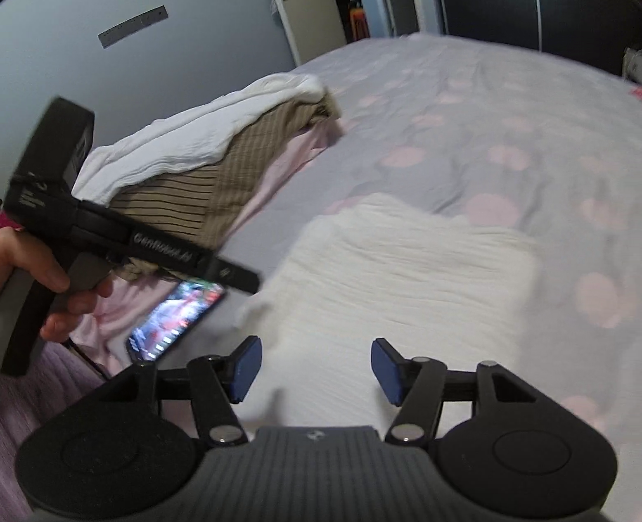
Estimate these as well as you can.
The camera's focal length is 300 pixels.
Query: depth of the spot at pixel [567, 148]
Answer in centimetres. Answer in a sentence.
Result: The depth of the spot at pixel [567, 148] is 39.9 centimetres.
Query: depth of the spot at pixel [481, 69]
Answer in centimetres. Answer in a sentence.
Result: The depth of the spot at pixel [481, 69] is 73.1 centimetres.
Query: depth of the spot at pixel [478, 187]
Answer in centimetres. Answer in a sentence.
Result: The depth of the spot at pixel [478, 187] is 37.4 centimetres.
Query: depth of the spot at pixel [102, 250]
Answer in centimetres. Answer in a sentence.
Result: The depth of the spot at pixel [102, 250] is 14.6 centimetres.
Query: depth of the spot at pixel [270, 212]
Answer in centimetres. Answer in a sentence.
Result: The depth of the spot at pixel [270, 212] is 43.6 centimetres.
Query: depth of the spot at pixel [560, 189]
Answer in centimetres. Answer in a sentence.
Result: The depth of the spot at pixel [560, 189] is 33.9 centimetres.
